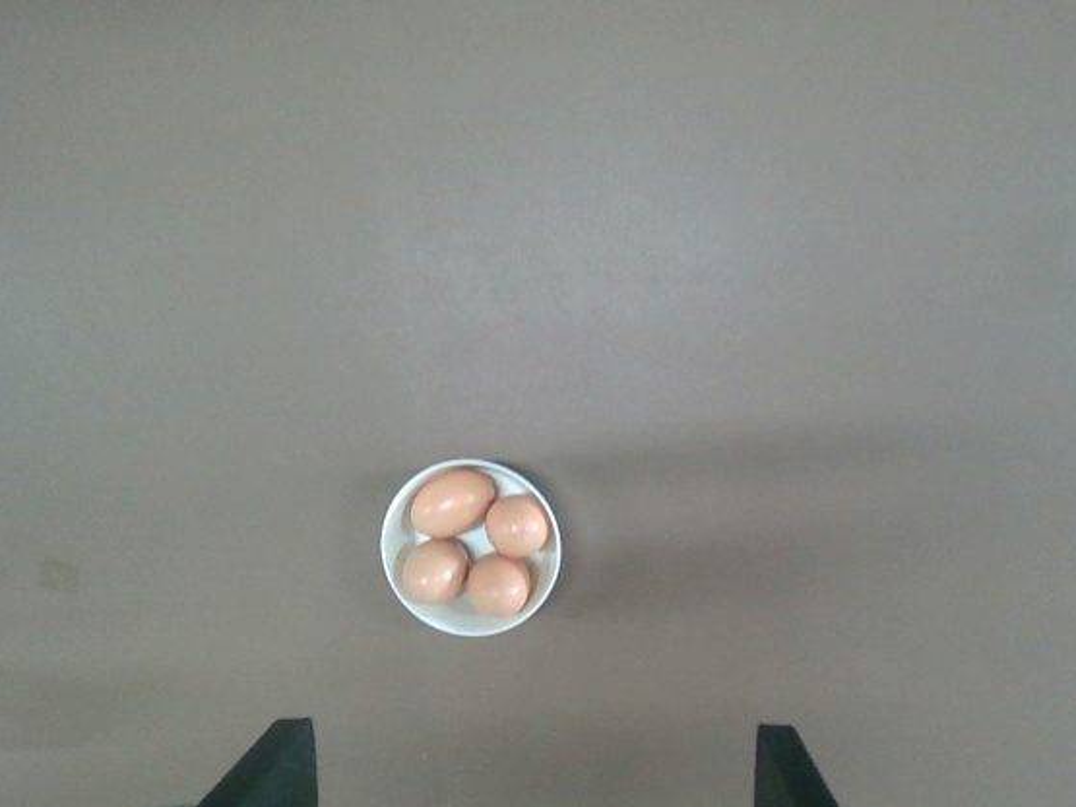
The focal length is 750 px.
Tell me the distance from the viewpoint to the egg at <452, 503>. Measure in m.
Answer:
Roughly 0.496m.
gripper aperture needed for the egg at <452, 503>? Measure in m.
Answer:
Roughly 0.041m.
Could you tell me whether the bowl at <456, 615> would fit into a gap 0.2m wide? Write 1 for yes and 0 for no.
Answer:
1
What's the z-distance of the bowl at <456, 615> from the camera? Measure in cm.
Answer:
Roughly 50.8cm.
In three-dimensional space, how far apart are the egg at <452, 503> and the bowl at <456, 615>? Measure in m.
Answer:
Roughly 0.078m.
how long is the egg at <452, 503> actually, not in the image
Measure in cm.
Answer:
Roughly 5.9cm.
